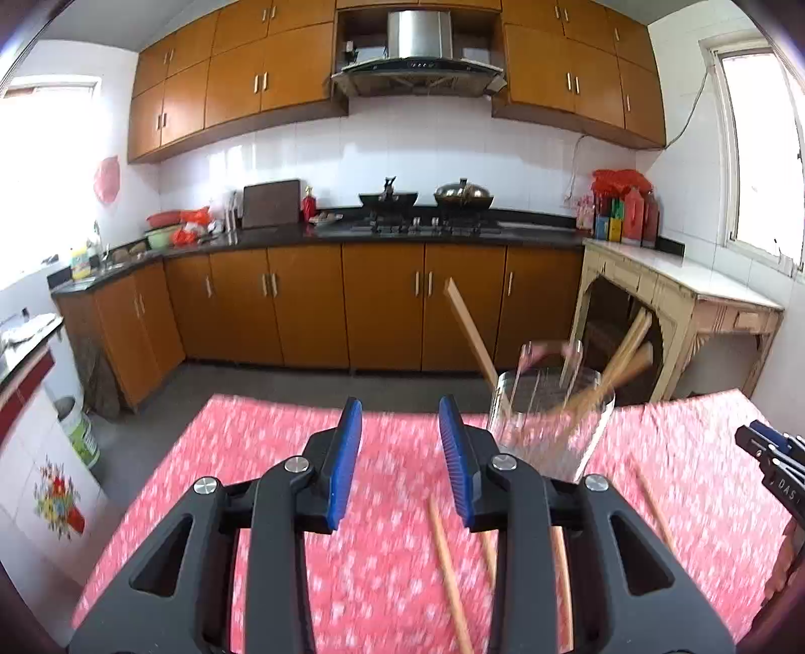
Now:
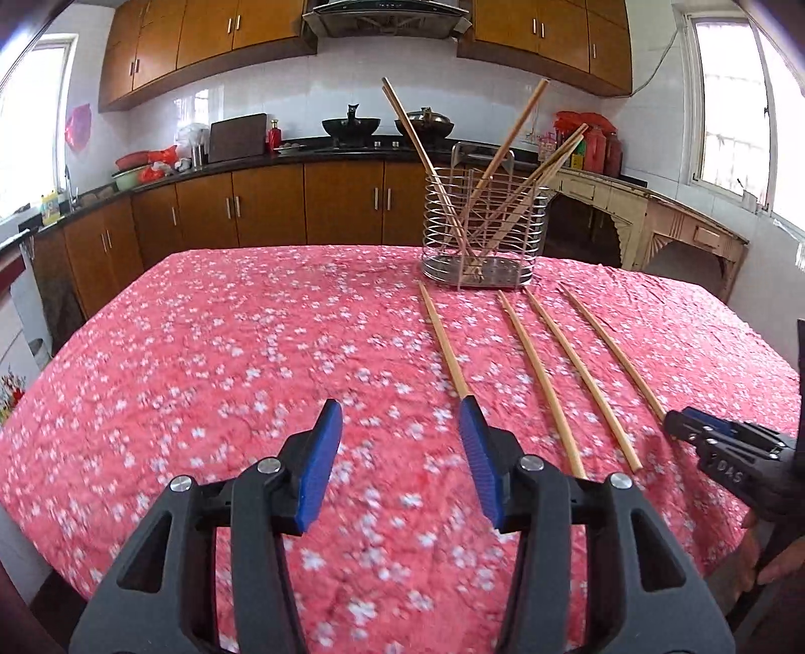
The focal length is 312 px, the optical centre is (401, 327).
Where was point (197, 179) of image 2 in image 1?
[231, 252]
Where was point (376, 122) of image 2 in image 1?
[414, 196]
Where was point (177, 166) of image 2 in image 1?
[211, 229]
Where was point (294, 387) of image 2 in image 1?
[375, 624]
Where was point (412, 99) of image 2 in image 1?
[449, 164]
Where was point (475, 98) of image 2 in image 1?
[512, 162]
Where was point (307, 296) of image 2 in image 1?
[370, 511]
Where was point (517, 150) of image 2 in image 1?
[556, 216]
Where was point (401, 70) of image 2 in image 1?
[436, 132]
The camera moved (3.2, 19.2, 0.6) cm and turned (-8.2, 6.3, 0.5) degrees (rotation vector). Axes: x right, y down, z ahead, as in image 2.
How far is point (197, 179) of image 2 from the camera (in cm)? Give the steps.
Match in image 1: (231, 252)
Lens distortion: too large to triangulate
Depth by eye ≈ 116.8 cm
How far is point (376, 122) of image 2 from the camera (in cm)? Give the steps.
Match in image 1: (414, 196)
Lens distortion: too large to triangulate
Depth by eye ≈ 132.8 cm
